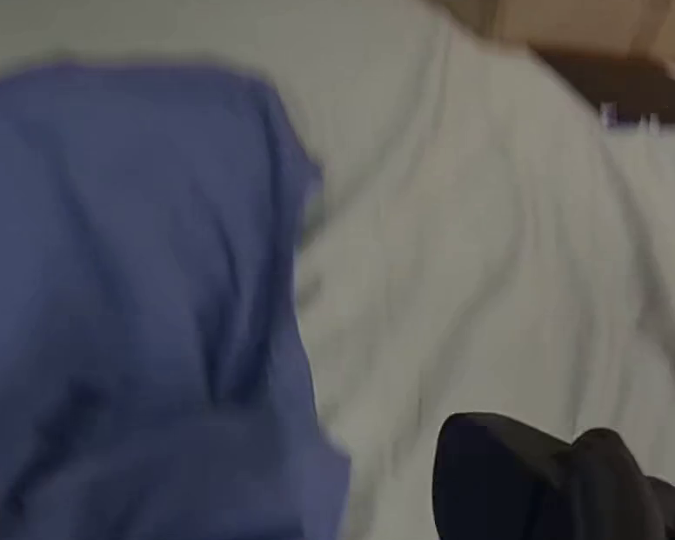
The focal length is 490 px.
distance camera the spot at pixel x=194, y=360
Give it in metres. Roughly 0.249 m.
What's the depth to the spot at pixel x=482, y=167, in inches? Estimated at 15.3 in.
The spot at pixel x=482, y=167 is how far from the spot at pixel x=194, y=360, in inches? Around 10.6 in.
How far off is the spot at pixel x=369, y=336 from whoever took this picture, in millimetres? 281 mm.
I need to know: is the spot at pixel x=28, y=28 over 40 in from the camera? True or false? False
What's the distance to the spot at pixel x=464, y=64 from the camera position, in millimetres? Somewhere near 506 mm.
